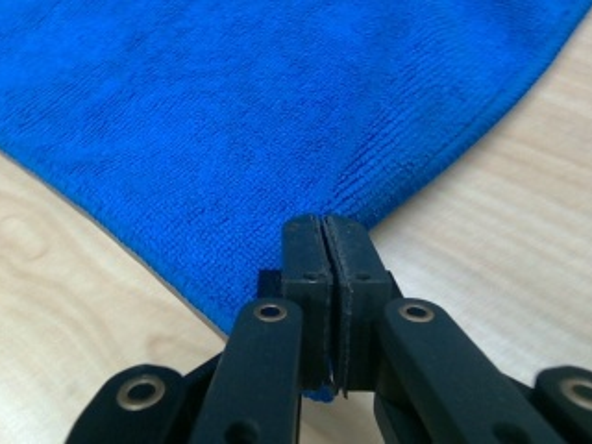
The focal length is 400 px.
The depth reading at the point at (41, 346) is 125 millimetres.
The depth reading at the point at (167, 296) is 126 millimetres.
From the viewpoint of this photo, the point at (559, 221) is 126 millimetres away.
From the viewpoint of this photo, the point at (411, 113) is 124 millimetres away.
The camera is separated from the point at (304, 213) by 112 millimetres.
